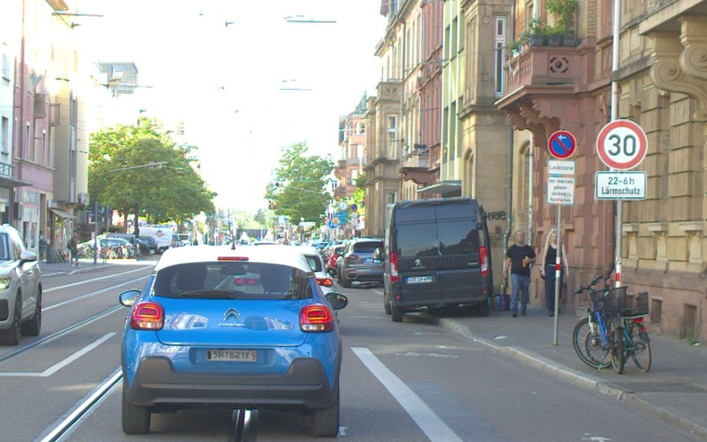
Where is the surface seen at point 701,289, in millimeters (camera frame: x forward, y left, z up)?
(32046, -5367, -1053)

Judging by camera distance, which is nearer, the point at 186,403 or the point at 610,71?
the point at 186,403

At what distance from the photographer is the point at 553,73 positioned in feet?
139

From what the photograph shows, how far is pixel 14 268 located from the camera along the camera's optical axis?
94.4ft

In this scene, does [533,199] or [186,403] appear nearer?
[186,403]

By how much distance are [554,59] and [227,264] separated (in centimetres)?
2732

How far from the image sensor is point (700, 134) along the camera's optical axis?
3261cm

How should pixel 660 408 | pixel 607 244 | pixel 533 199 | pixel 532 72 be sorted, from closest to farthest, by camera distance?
pixel 660 408, pixel 607 244, pixel 532 72, pixel 533 199

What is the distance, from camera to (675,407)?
1933cm

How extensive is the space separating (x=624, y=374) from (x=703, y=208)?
8.97 meters

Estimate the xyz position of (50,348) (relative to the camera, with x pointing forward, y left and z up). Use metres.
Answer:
(27.32, 4.04, -1.68)

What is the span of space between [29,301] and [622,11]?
16.5m

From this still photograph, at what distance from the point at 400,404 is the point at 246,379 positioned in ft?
14.9

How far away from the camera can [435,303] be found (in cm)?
4240

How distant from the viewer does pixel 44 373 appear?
880 inches

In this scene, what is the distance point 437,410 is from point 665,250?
17.0 meters

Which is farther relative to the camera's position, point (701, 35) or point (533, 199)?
point (533, 199)

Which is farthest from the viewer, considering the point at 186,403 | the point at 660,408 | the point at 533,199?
the point at 533,199

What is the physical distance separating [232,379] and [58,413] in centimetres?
304

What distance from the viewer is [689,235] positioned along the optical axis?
1322 inches

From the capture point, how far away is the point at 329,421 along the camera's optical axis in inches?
615

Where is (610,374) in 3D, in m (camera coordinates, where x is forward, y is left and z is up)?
(24.01, -2.98, -1.77)

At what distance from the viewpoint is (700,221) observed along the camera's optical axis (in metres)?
32.0
